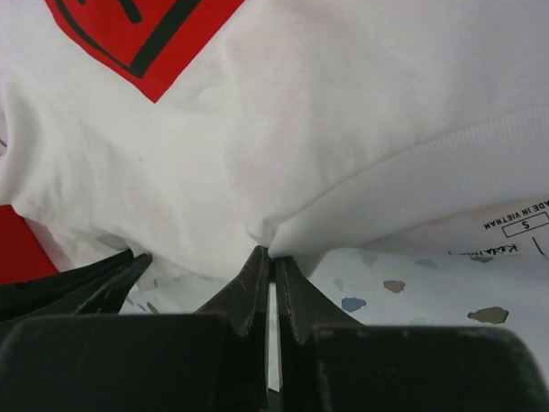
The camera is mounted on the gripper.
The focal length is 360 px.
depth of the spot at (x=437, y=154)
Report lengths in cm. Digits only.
11.8
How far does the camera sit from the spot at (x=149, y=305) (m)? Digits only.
0.333
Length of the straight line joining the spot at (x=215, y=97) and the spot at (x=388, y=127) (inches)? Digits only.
3.2
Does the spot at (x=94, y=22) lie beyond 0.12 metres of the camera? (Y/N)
Y
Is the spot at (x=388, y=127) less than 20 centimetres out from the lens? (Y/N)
Y
